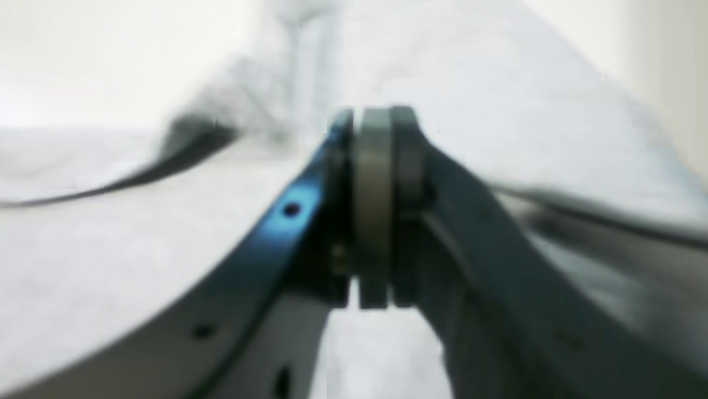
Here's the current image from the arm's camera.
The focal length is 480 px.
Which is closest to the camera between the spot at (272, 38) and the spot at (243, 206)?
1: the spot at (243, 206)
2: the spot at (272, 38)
1: the spot at (243, 206)
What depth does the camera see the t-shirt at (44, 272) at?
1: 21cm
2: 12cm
1: 21cm
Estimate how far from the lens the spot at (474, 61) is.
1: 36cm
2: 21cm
2: 21cm
